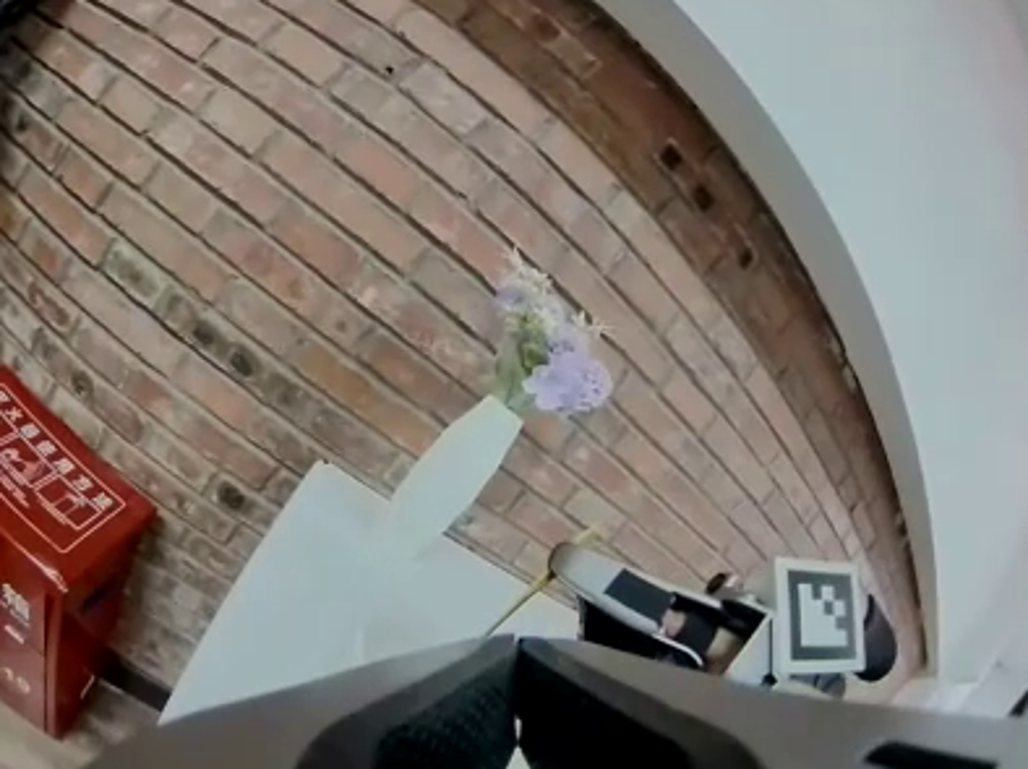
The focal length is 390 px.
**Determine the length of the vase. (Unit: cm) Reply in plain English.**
The overall length of the vase works out to 20.2 centimeters.

